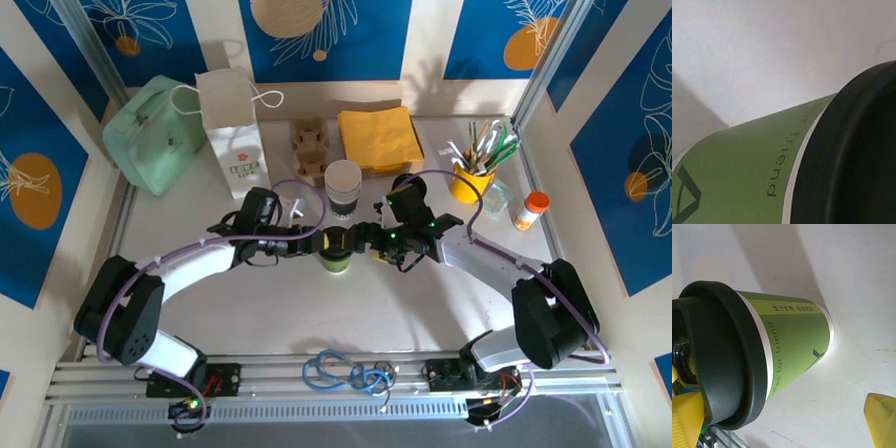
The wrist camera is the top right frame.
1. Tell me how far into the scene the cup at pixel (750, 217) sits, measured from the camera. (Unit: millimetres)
102 millimetres.
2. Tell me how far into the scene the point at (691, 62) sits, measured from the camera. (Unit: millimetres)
186 millimetres.
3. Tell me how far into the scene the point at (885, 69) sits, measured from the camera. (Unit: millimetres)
94 millimetres.
